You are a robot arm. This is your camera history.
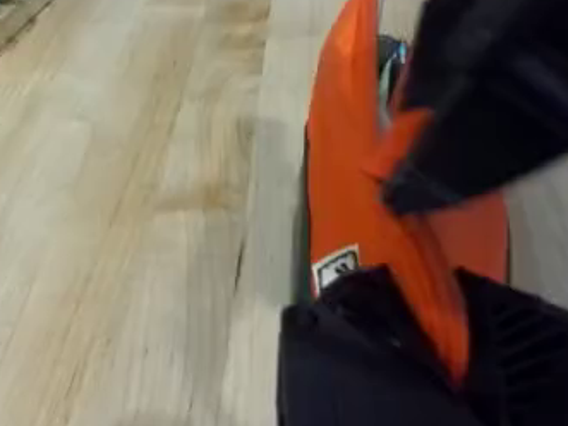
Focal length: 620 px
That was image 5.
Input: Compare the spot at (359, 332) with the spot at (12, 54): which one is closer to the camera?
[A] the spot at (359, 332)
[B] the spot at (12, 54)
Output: A
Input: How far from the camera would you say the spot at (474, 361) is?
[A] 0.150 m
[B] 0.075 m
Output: A
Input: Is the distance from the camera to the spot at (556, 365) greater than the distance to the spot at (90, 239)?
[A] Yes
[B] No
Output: B
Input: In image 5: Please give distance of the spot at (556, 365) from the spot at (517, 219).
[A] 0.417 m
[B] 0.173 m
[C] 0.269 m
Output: B
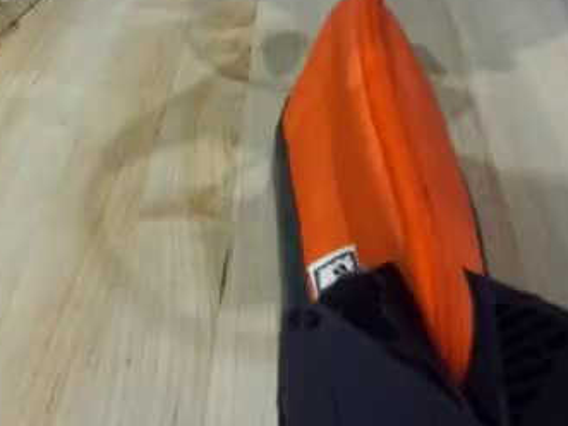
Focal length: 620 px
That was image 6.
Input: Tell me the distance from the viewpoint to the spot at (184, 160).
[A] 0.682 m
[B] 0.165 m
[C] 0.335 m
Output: C
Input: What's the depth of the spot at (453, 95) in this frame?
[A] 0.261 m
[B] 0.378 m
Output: B
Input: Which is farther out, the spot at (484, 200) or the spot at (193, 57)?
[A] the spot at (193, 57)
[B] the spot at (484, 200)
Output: A
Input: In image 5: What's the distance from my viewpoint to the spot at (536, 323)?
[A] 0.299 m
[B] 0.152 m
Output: B
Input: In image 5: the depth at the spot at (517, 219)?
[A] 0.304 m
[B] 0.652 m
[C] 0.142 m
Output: A
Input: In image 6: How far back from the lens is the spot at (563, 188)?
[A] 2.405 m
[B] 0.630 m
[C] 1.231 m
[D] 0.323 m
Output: D
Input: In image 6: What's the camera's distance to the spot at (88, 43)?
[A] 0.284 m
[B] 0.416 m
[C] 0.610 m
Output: B
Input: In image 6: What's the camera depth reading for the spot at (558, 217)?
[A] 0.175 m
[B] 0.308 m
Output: B
